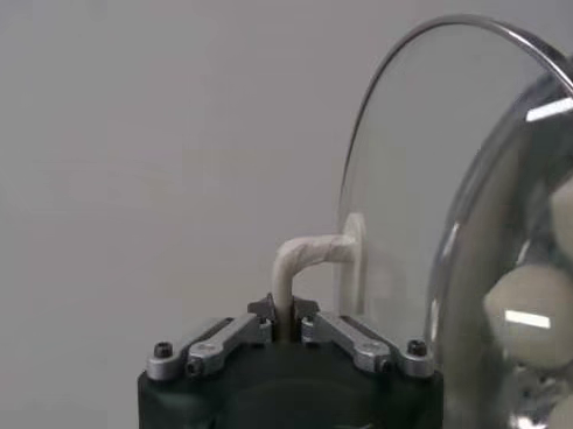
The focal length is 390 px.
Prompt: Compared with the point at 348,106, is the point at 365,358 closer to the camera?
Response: Yes.

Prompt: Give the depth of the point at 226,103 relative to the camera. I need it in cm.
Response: 53.4 centimeters.

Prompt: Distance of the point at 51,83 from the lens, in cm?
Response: 52.5 centimeters.

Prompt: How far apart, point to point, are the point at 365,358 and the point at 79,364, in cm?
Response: 50.4 centimeters.

